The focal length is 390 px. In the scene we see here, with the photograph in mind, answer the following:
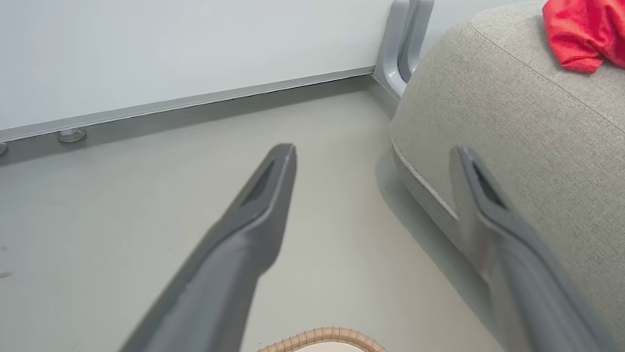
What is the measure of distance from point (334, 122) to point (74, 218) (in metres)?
0.443

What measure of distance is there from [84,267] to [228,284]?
51.6 cm

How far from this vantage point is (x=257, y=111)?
0.744 m

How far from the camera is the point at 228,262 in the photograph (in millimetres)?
74

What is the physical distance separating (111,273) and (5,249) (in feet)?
0.428

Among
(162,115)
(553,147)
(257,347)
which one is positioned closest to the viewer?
(553,147)

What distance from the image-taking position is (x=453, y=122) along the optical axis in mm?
449

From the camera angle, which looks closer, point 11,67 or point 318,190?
point 11,67

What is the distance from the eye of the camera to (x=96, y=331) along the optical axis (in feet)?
1.520

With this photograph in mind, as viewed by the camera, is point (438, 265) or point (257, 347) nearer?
point (257, 347)

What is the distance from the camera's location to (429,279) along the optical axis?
0.559 meters

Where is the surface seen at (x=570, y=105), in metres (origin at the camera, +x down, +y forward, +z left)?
(-0.069, 0.349, -0.259)

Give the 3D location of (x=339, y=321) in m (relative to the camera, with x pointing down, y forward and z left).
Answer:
(0.184, 0.505, -0.036)

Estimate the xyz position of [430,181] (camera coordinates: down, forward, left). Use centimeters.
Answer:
(0.7, 51.4, -16.2)

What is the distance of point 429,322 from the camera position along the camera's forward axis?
1.699 ft

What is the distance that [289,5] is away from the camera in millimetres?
592

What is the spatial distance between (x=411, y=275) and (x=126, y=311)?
0.365 m

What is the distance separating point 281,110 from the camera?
758mm

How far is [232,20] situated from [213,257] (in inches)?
22.10

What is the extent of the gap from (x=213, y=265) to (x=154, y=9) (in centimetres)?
52.8

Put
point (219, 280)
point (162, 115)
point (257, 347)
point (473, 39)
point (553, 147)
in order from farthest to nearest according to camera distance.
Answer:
point (162, 115)
point (257, 347)
point (473, 39)
point (553, 147)
point (219, 280)

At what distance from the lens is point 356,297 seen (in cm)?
52.8

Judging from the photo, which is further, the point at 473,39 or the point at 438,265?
the point at 438,265
